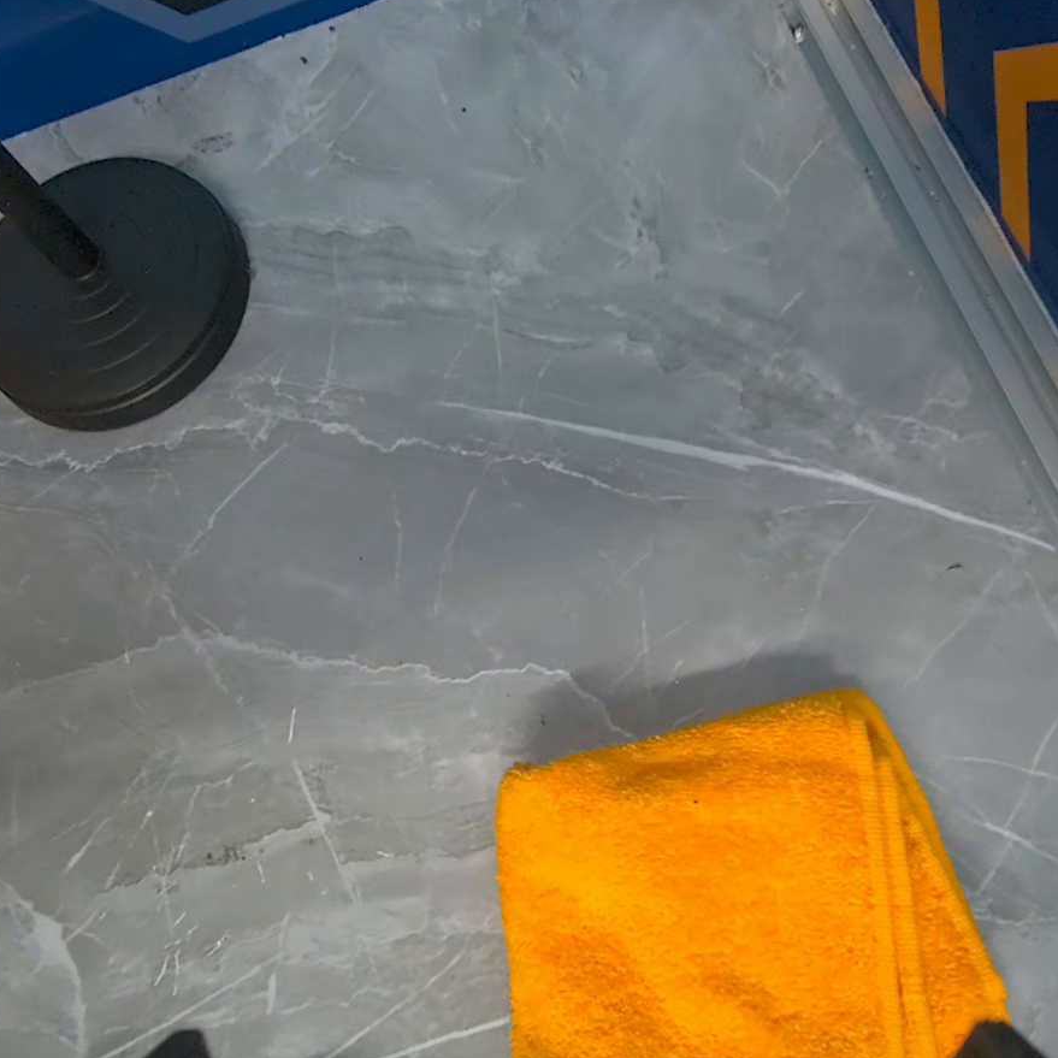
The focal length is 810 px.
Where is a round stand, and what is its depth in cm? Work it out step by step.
Pixel: (100, 346)
Edge pixels: (0, 389), (216, 201)
Size in the image = sqrt((216 - 0)**2 + (389 - 201)**2) = 286 px
True size ~ 11.2 cm
Distance = focal length * true size / size in the image = 810 * 11.2 / 286 = 31.7 cm
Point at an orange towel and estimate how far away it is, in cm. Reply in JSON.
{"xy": [757, 982], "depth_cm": 24.0}
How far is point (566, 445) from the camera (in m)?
0.314
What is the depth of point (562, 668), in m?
0.292
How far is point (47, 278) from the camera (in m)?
0.329
